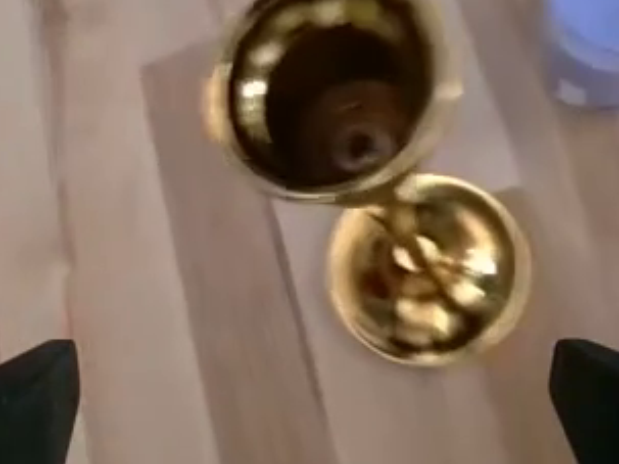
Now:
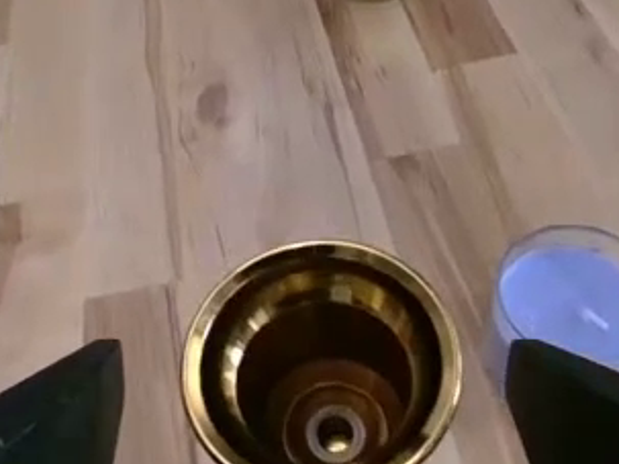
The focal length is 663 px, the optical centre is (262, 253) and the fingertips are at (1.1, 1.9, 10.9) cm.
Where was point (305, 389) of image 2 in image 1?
[331, 114]
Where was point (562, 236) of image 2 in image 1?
out of view
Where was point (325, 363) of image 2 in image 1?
[344, 87]
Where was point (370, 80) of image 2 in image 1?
out of view
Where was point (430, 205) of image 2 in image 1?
out of view
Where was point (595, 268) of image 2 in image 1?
out of view
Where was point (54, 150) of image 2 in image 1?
out of view
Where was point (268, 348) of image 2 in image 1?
[291, 82]
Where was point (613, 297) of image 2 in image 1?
out of view
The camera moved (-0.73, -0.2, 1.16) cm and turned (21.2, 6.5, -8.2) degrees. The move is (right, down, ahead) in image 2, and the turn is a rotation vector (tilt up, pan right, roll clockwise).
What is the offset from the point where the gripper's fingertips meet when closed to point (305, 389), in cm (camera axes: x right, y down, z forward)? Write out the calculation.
Match in image 1: (331, 114)
Lens distortion: small
With the camera's turn undone = (331, 114) rotated by (-21.2, -6.5, 8.2) degrees = (256, 368)
Shift in x = 256 − 305 = -49 px
Pixels from centre = 256 − 262 = -6 px
Depth = (focal length × move right − pixels from centre × move ahead) ÷ shift = (663 × (-0.73) − (-6) × 1.16) ÷ (-49) = (-483.99 − (-6.96)) ÷ (-49) = -477.03 ÷ (-49) = 9.7 cm
Right of the camera = (x − centre x) × depth ÷ focal length = (305 − 262) × 9.7 ÷ 663 = 0.6 cm
Down from the camera = (y − centre y) × depth ÷ focal length = (389 − 253) × 9.7 ÷ 663 = 2.0 cm
Offset = (right, down, depth) − fingertips = (0.6, 2.0, 9.7) − (1.1, 1.9, 10.9) = (-0.5, 0.1, -1.2) cm
Is that point where the fingertips would close? yes
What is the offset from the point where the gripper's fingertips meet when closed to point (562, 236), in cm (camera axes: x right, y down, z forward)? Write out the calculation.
Match in image 1: out of view, so can't triangulate
Depth ≈ 22.6 cm
Right of the camera = (x − centre x) × depth ÷ focal length = (562 − 262) × 22.6 ÷ 663 = 10.2 cm
Down from the camera = (y − centre y) × depth ÷ focal length = (236 − 253) × 22.6 ÷ 663 = -0.6 cm
Offset = (right, down, depth) − fingertips = (10.2, -0.6, 22.6) − (1.1, 1.9, 10.9) = (9.1, -2.5, 11.7) cm
Is that point where the fingertips would close? no
